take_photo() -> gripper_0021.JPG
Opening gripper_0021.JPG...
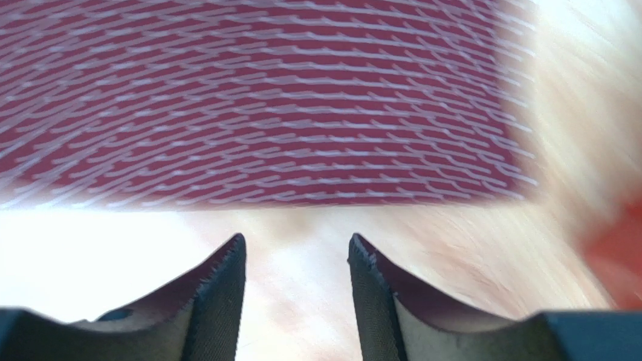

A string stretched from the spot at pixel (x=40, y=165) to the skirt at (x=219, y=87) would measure 115 mm.
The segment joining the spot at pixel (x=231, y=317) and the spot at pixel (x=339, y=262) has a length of 147 mm.
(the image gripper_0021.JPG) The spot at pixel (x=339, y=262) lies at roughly 258 mm from the camera.
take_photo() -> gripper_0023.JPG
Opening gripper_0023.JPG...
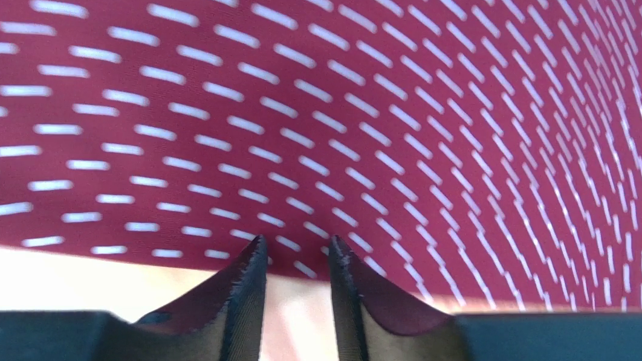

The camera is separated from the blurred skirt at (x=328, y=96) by 150 mm.
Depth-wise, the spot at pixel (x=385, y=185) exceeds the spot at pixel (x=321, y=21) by 22 mm.
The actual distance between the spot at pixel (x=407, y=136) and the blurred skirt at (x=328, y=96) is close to 40 mm.
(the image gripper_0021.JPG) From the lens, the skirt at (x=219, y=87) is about 236 mm away.
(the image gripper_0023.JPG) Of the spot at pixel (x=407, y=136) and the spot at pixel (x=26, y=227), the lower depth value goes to the spot at pixel (x=26, y=227).
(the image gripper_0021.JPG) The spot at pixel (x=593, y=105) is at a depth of 285 mm.
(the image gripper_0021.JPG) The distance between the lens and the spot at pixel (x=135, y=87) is 227 mm.
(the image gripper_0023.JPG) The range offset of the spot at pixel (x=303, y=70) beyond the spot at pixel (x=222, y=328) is 78 mm.
